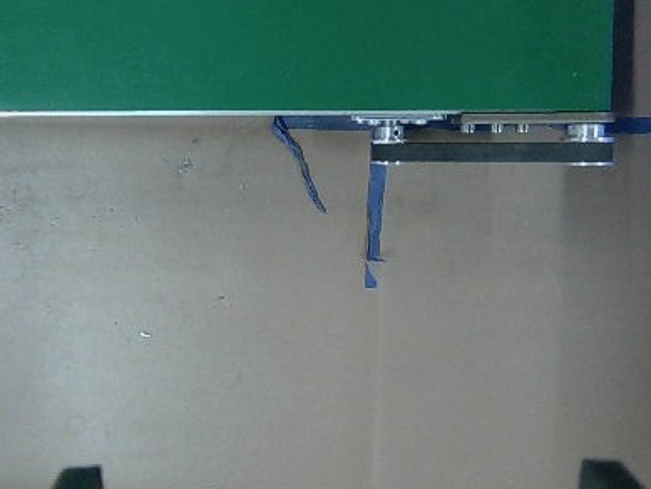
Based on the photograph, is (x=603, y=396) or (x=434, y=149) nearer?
(x=434, y=149)

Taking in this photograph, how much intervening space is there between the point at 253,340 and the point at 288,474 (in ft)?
0.290

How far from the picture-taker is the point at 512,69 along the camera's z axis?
1.314 ft

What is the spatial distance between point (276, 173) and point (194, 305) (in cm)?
9.7

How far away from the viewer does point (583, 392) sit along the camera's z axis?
49.8 cm

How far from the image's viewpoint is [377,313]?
0.487 meters

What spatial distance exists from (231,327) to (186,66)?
17.0 cm

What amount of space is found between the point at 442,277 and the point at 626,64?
168 mm

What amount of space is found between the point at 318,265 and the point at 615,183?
18.6 centimetres

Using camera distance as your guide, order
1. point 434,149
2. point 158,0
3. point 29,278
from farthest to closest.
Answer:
point 29,278 → point 434,149 → point 158,0

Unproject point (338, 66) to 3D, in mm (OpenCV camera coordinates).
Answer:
(7, -92, 397)

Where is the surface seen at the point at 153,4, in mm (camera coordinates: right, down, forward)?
(-88, -123, 389)

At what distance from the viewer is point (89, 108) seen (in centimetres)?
39.1

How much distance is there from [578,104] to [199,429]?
0.964 ft

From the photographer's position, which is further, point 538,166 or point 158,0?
point 538,166

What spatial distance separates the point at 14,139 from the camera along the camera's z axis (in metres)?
0.463

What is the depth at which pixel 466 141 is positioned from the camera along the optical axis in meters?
0.416

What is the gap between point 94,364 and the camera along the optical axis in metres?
0.484

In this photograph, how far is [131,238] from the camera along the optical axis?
474 mm

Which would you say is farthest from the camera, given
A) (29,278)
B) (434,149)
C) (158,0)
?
(29,278)

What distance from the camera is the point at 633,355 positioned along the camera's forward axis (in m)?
0.497

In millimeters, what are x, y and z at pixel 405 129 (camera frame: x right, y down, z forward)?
(44, -63, 425)

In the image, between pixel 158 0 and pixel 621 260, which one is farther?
pixel 621 260
